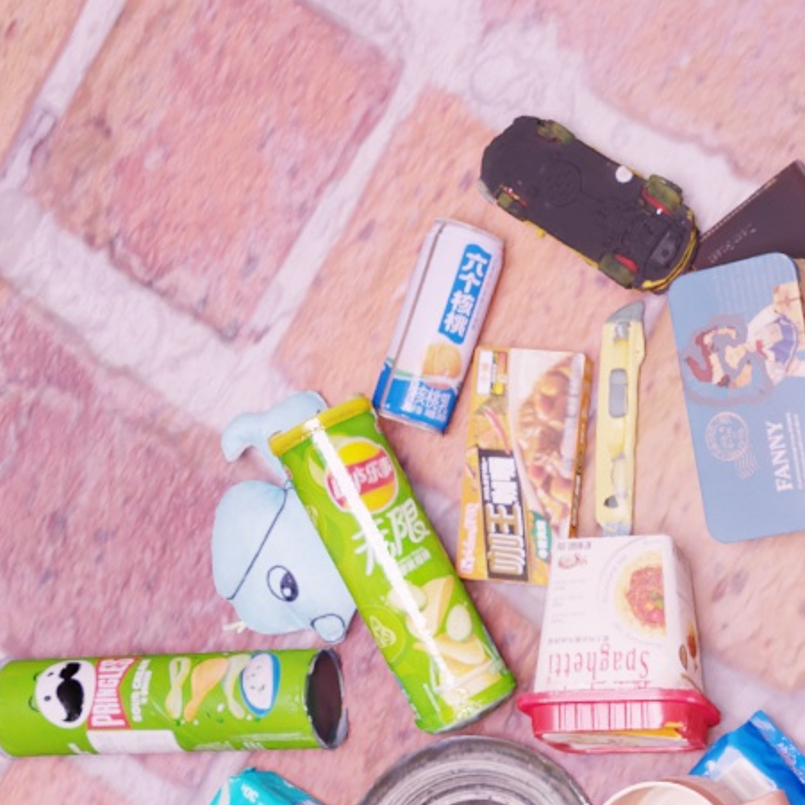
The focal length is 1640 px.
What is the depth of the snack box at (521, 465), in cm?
107.7
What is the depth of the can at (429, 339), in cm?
107.4
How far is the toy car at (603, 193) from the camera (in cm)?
105.9
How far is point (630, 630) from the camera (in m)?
0.968
